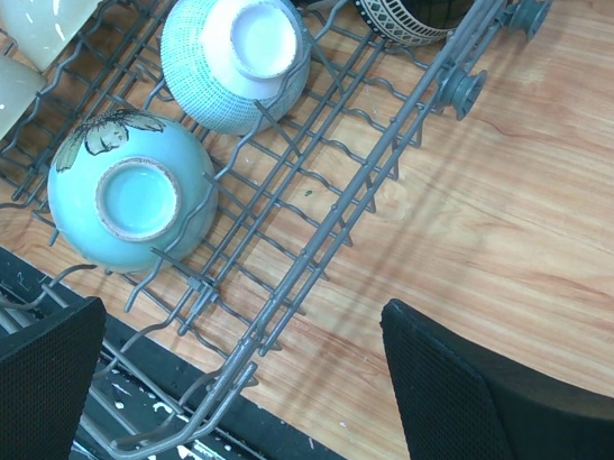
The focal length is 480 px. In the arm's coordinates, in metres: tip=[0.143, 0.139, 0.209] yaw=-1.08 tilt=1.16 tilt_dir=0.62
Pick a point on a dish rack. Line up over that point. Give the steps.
Dish rack: pixel (108, 69)
Spot straight below the gripper: (335, 347)
Offset right in the picture: about -0.199 m
Offset up in the picture: about 0.256 m
Picture right, in the arm's axes = (cos(yaw), sin(yaw)) = (cos(-1.08), sin(-1.08)) = (0.471, -0.882)
Picture up, in the arm's axes = (-sin(yaw), cos(yaw)) = (0.882, 0.471)
Move = offset right * picture right + offset up * picture up = -0.199 * (0.471, -0.882) + 0.256 * (0.882, 0.471) = (0.132, 0.296) m
New position = tip + move = (0.143, 0.139) + (0.132, 0.296) = (0.275, 0.435) m
Length of the move = sqrt(0.132^2 + 0.296^2) = 0.324 m
Lined up to begin with (within 0.02 m)? 0.324 >= 0.02, so no
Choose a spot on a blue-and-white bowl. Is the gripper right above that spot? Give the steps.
Blue-and-white bowl: pixel (234, 48)
Spot straight below the gripper: (335, 347)
Offset right in the picture: about -0.043 m
Offset up in the picture: about 0.179 m
Picture right, in the arm's axes = (cos(yaw), sin(yaw)) = (cos(-1.08), sin(-1.08)) = (0.471, -0.882)
Picture up, in the arm's axes = (-sin(yaw), cos(yaw)) = (0.882, 0.471)
Move = offset right * picture right + offset up * picture up = -0.043 * (0.471, -0.882) + 0.179 * (0.882, 0.471) = (0.138, 0.122) m
New position = tip + move = (0.143, 0.139) + (0.138, 0.122) = (0.281, 0.261) m
Length of the move = sqrt(0.138^2 + 0.122^2) = 0.184 m
Lined up (within 0.02 m)? 0.184 >= 0.02, so no
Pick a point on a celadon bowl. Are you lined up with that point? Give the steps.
Celadon bowl: pixel (127, 185)
Spot straight below the gripper: (335, 347)
Offset right in the picture: about -0.111 m
Offset up in the picture: about 0.094 m
Picture right, in the arm's axes = (cos(yaw), sin(yaw)) = (cos(-1.08), sin(-1.08)) = (0.471, -0.882)
Picture up, in the arm's axes = (-sin(yaw), cos(yaw)) = (0.882, 0.471)
Move = offset right * picture right + offset up * picture up = -0.111 * (0.471, -0.882) + 0.094 * (0.882, 0.471) = (0.031, 0.142) m
New position = tip + move = (0.143, 0.139) + (0.031, 0.142) = (0.174, 0.281) m
Length of the move = sqrt(0.031^2 + 0.142^2) = 0.145 m
Lined up (within 0.02 m)? 0.145 >= 0.02, so no
